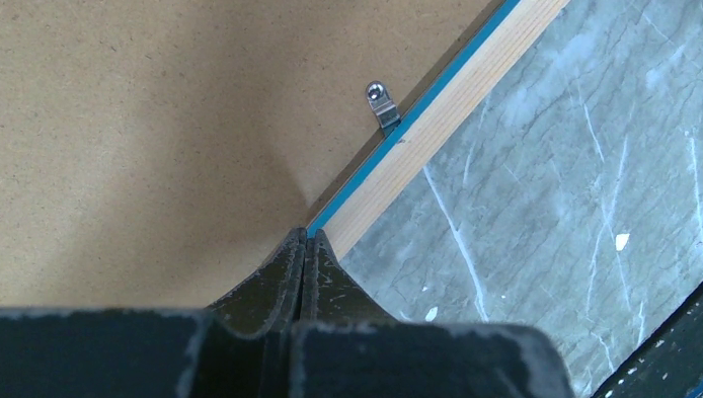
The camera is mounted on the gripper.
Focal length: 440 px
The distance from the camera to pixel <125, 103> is 0.128 m.
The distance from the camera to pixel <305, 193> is 0.157 m.
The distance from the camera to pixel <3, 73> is 0.116 m.
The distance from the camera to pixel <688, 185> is 0.228 m.
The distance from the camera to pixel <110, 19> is 0.119 m.
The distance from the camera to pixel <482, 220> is 0.197 m.
